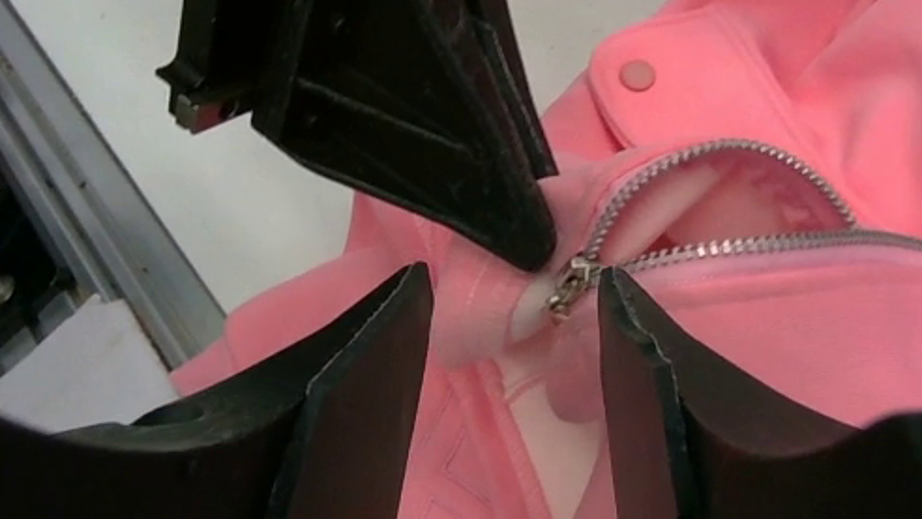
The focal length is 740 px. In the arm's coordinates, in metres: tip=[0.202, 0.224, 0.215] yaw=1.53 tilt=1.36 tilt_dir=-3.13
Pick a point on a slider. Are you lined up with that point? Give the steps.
Slider: pixel (572, 287)
Going straight down, the gripper lands at: (640, 437)
Gap right in the image ≈ 0.003 m
Gap up in the image ≈ 0.015 m
Image right, in the arm's axes = (cos(yaw), sin(yaw)) = (cos(1.53), sin(1.53)) = (0.041, 0.999)
Image up, in the arm's axes = (-sin(yaw), cos(yaw)) = (-0.999, 0.041)
Move = gap right × image right + gap up × image up = 0.003 × (0.041, 0.999) + 0.015 × (-0.999, 0.041) = (-0.015, 0.004) m
New position = tip + move = (0.202, 0.224) + (-0.015, 0.004) = (0.187, 0.228) m
Length of the move = √((-0.015)² + 0.004²) = 0.016 m
Lined up (within 0.02 m)? 0.016 < 0.02, so yes
